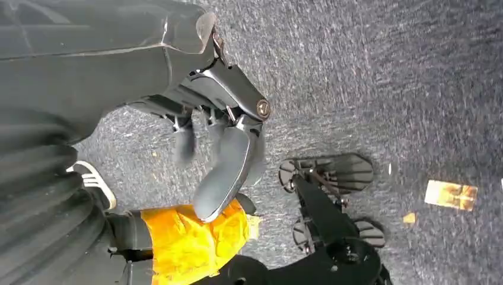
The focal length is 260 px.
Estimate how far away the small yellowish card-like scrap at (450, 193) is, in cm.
56.3
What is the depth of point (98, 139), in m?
1.049
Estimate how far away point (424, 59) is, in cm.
50.2
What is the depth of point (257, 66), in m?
0.661
